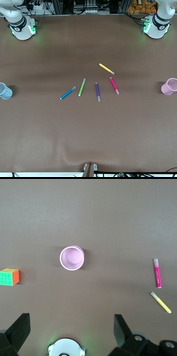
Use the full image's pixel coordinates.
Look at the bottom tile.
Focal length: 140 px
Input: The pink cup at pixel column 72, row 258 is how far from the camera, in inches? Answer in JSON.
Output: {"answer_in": 24.2}
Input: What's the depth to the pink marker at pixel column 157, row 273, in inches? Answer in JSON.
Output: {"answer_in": 24.5}
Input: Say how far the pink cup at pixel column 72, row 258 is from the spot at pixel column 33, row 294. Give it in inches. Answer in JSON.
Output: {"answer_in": 10.2}
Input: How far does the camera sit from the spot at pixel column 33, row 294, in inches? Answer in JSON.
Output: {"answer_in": 26.0}
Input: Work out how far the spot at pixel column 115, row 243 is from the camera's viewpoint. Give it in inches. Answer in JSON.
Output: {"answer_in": 23.8}
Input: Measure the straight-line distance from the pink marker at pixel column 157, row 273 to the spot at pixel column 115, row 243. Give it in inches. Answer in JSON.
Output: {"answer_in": 8.8}
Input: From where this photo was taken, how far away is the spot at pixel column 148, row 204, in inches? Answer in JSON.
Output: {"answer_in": 22.4}
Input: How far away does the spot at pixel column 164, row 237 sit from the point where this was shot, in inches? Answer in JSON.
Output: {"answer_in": 23.5}
